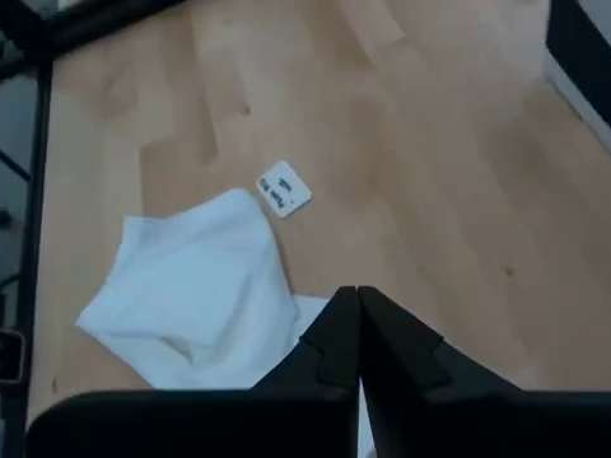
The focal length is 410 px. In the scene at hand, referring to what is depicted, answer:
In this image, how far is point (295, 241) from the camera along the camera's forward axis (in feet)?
1.142

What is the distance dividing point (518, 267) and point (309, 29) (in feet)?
1.125

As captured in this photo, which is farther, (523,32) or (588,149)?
(523,32)

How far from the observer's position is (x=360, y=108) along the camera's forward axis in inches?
15.54

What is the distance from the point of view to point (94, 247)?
407 mm

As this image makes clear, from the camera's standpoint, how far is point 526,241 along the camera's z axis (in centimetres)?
29.5

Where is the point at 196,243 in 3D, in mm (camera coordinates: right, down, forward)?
(-89, 12, 340)

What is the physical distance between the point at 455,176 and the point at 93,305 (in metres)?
0.319

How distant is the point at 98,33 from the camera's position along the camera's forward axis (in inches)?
22.69

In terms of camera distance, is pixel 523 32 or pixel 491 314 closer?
pixel 491 314

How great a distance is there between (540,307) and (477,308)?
0.040 m

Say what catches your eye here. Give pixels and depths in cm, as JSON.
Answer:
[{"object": "white cloth", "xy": [194, 286], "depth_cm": 31.9}]

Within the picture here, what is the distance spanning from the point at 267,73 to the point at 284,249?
21.7cm

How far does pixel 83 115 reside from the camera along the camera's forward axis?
0.511 metres

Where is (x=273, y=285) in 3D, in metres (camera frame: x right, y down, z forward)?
(-0.024, 0.042, 0.307)

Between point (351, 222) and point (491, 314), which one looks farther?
point (351, 222)

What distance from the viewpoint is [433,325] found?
0.940 ft

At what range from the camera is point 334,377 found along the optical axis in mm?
60
